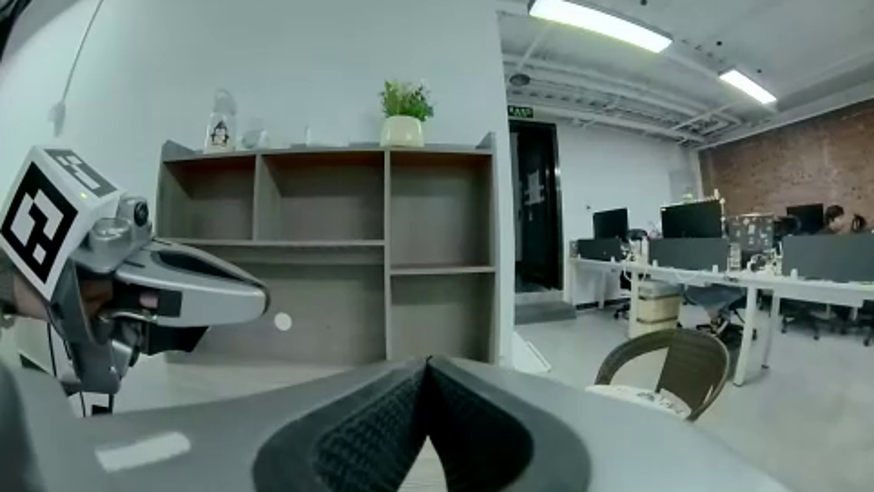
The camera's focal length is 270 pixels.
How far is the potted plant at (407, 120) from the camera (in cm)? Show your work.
Physical size ~ 15.3 cm
Edge pixels: (407, 82), (407, 146)
Size in pixels = 146 - 82 = 64 px
Distance = focal length * physical size / size in pixels = 270 * 15.3 / 64 = 64.5 cm
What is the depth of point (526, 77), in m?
2.296
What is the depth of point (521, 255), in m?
4.206
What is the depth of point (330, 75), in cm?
71.5
